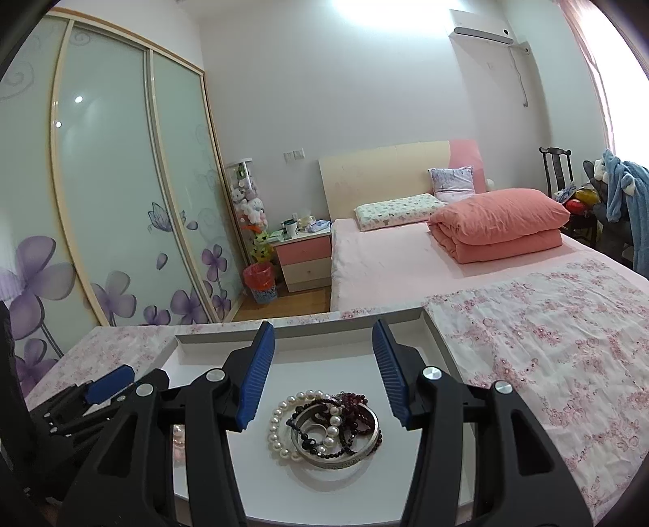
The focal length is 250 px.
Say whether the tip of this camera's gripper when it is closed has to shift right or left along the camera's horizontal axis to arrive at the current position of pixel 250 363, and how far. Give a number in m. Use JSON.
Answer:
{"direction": "left", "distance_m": 0.028}

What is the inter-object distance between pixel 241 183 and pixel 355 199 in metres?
0.96

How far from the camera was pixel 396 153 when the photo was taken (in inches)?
74.74

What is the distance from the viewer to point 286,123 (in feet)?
6.28

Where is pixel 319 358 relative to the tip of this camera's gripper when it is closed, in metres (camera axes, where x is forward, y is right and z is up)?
(0.129, -0.007, -0.067)

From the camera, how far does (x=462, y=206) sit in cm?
106.4

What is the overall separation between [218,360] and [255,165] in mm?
2099

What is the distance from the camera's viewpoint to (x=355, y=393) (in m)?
0.20

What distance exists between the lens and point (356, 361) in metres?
0.24

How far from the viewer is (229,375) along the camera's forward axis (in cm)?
7.4

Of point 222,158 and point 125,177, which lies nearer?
point 125,177

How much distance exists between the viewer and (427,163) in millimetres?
1896

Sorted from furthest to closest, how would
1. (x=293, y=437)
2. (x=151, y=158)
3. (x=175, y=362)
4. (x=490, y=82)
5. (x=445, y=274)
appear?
(x=490, y=82) > (x=151, y=158) > (x=445, y=274) > (x=175, y=362) > (x=293, y=437)

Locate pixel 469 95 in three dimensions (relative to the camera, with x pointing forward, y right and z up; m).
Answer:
(1.673, 1.371, 1.584)

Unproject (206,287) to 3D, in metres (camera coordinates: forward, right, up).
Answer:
(1.615, -0.822, -0.171)

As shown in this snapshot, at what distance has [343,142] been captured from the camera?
1.96 metres

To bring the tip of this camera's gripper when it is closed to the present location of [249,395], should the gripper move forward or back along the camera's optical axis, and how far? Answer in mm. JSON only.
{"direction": "back", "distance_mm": 57}

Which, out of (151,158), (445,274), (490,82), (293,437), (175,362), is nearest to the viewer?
(293,437)

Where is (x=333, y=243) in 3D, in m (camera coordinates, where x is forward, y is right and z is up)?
(1.714, 0.062, 0.133)

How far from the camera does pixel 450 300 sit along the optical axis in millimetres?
303

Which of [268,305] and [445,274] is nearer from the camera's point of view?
[445,274]

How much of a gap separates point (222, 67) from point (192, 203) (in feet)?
4.77

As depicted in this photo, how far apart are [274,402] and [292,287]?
73.62 inches

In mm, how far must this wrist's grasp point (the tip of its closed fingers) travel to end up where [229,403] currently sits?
73

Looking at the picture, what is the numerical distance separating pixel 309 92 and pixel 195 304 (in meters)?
1.92

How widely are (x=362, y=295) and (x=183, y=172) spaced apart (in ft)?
4.83
